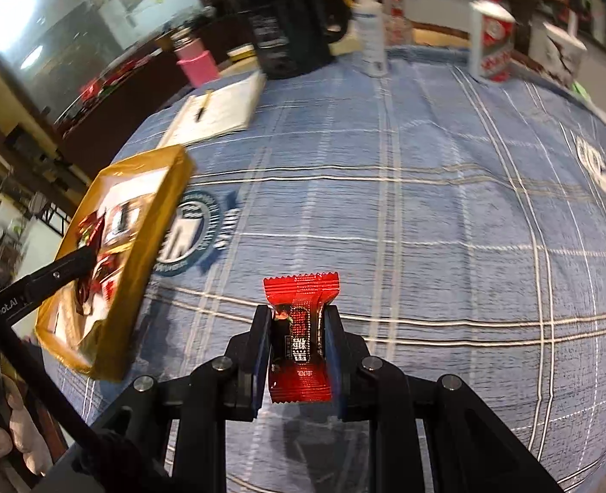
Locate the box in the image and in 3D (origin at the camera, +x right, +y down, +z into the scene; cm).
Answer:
(154,234), at (-17.3, -1.4, 27.3)

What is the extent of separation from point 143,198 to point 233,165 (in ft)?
0.453

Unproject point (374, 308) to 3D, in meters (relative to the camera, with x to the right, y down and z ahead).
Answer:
(0.056, 0.048, 0.197)

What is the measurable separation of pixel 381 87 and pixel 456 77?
0.150m

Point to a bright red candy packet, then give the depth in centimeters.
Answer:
(300, 341), 11.4 centimeters

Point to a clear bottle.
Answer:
(371,27)

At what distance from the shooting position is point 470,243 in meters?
0.199

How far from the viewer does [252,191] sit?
0.291 m

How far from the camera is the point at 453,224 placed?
21.2cm

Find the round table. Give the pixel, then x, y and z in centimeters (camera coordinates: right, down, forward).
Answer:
(428, 212), at (11.7, -3.1, 22.4)

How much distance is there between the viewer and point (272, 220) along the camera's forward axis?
0.863ft

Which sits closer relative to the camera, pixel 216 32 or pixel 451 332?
pixel 451 332

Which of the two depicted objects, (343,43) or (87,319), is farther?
(343,43)

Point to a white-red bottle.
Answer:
(493,44)

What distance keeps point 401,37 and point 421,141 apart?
0.844 feet

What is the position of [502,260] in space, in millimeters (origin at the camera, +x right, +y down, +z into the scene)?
(175, 13, 183)

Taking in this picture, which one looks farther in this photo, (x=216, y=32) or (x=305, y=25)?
(x=216, y=32)

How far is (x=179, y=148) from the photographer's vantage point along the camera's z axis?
310 mm

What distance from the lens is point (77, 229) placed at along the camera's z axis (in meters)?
0.311

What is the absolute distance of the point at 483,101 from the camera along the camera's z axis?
0.285 m

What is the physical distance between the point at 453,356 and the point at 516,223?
0.143 meters

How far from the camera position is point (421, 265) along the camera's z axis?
0.203 m
